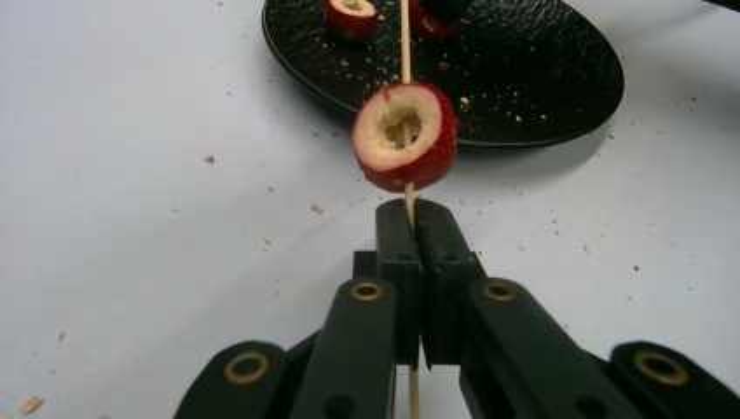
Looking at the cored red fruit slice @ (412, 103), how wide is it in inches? 1.0
